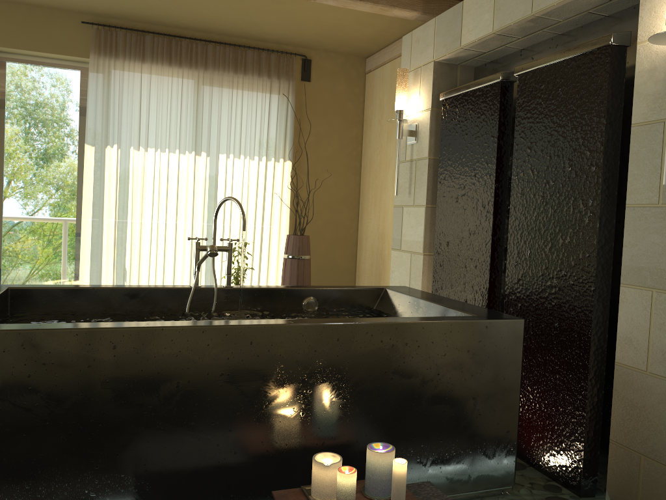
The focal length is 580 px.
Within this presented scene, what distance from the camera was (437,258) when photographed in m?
3.58

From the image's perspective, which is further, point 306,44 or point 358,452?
point 306,44

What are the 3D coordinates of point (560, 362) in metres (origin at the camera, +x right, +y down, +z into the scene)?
(1.01, 0.54, 2.57)

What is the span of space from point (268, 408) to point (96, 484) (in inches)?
23.2

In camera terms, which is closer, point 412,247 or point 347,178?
point 412,247

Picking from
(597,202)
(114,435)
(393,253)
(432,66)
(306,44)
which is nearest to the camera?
(114,435)

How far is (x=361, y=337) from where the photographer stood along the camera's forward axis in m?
2.13

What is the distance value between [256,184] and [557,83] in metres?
3.06

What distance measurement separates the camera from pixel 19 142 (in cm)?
467

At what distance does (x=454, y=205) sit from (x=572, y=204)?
3.12ft

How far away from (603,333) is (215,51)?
389 centimetres

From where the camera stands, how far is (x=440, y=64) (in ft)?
12.1

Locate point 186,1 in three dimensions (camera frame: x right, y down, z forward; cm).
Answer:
(-107, -176, 424)

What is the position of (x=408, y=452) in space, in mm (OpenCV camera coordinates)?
(292, 813, 2225)

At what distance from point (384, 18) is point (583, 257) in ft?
8.85

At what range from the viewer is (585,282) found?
2.45 m

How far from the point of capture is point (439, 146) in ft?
11.8

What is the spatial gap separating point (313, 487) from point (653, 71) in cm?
191

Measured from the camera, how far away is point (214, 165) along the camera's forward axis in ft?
16.5

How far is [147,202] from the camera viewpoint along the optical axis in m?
4.85

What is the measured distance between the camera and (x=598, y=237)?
2.39m

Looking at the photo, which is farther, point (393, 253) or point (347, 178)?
point (347, 178)

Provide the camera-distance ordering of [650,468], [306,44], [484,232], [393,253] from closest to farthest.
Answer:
[650,468]
[484,232]
[393,253]
[306,44]
